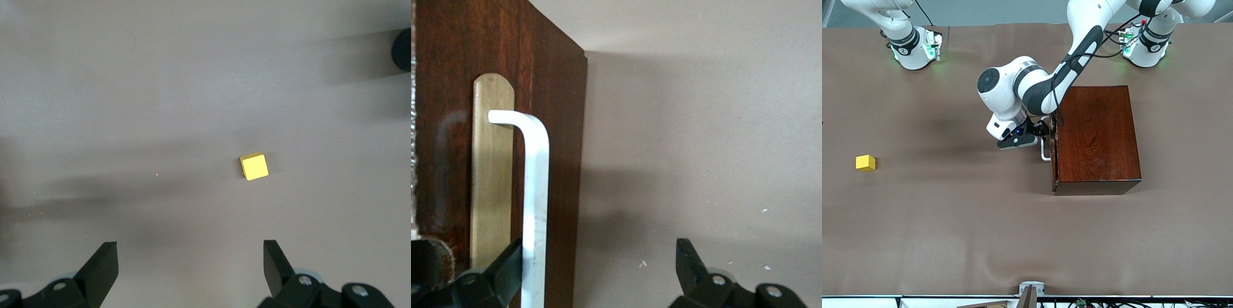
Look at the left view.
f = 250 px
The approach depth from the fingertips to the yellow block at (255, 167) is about 391 millimeters.
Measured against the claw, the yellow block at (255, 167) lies right.
